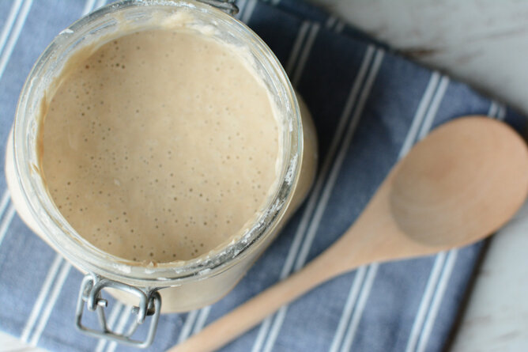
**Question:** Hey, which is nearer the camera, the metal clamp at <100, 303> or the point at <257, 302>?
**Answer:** metal clamp at <100, 303>

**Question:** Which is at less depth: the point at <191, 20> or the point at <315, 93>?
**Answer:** point at <191, 20>

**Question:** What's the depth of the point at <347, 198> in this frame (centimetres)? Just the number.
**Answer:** 37.8

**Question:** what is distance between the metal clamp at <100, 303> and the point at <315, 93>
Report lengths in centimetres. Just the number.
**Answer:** 14.0

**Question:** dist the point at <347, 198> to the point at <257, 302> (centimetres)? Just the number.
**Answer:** 6.1

